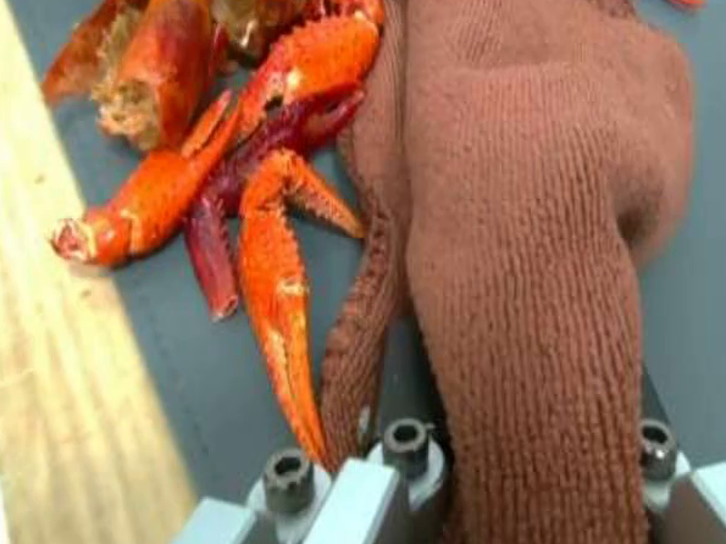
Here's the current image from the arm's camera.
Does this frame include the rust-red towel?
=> yes
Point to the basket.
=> I'd need a view that shows the basket, and this one doesn't.
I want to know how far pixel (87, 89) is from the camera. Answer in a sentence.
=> From the viewpoint of this photo, pixel (87, 89) is 167 millimetres away.
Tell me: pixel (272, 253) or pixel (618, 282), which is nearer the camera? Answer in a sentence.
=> From the camera's viewpoint, the closer of pixel (272, 253) and pixel (618, 282) is pixel (618, 282).
